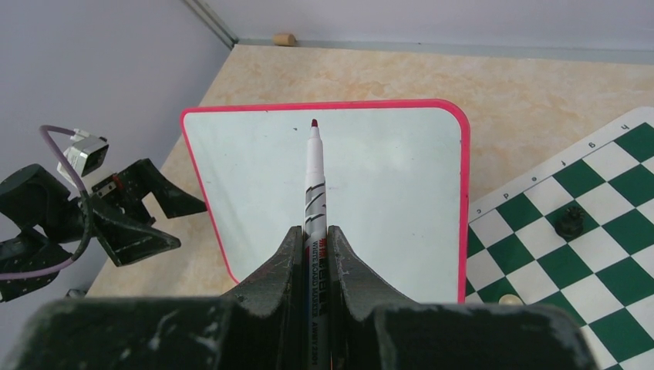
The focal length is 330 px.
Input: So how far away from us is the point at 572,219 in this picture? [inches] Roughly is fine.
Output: It's 13 in away.
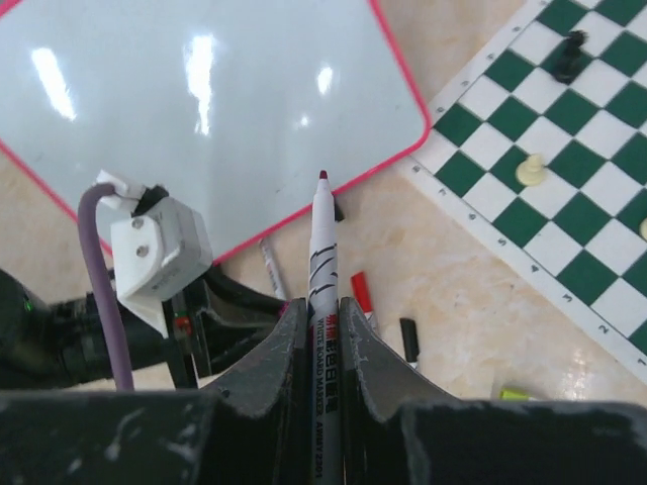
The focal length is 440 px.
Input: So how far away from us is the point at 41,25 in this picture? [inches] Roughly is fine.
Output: It's 14 in away.
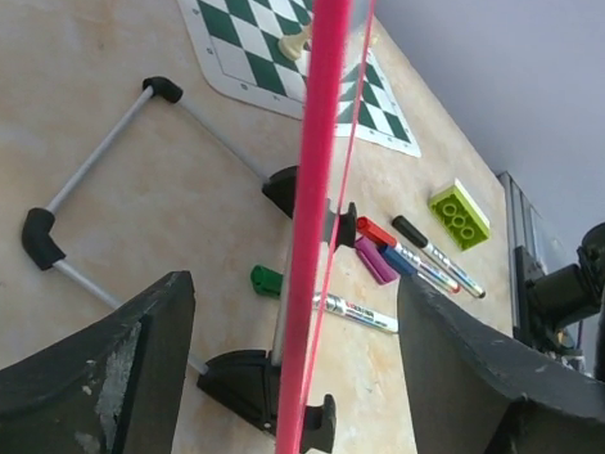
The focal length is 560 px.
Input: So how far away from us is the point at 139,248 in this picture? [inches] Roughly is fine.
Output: It's 10 in away.
